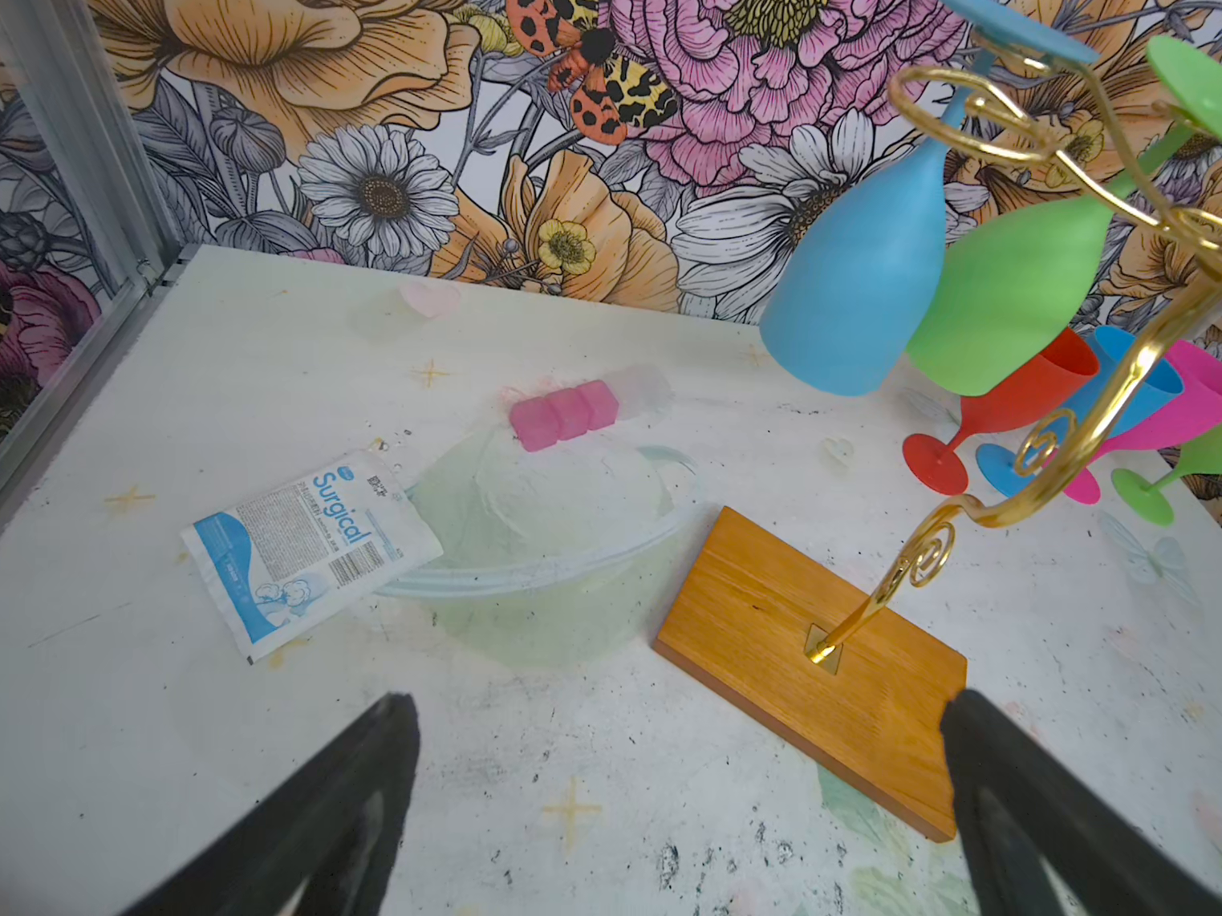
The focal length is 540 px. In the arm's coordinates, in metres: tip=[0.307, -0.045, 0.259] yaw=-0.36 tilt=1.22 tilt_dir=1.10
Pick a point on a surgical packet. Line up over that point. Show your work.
Surgical packet: pixel (324, 538)
Where the gripper would land: (542, 866)
Gap right in the image ~ -0.163 m
Gap up in the image ~ 0.151 m
Image right, in the arm's axes = (cos(yaw), sin(yaw)) = (cos(-0.36), sin(-0.36)) = (0.936, -0.352)
Image up, in the arm's axes = (-sin(yaw), cos(yaw)) = (0.352, 0.936)
Move = gap right * image right + gap up * image up = -0.163 * (0.936, -0.352) + 0.151 * (0.352, 0.936) = (-0.099, 0.199) m
Goal = tip + move = (0.307, -0.045) + (-0.099, 0.199) = (0.208, 0.154) m
Length of the move = sqrt((-0.099)**2 + 0.199**2) = 0.222 m
Lined up before the move (within 0.02 m)? 0.222 >= 0.02, so no
